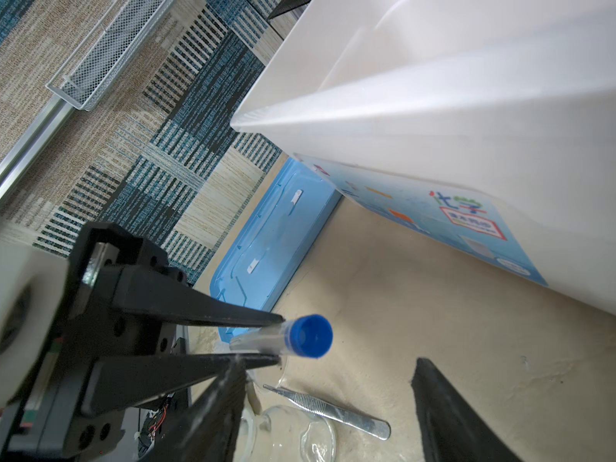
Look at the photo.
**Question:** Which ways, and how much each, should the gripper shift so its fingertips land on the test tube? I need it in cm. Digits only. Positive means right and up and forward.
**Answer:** (-0.9, +0.5, +1.3)

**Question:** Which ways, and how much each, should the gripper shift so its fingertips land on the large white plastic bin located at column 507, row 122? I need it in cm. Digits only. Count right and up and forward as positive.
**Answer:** (+2.9, +8.3, -1.9)

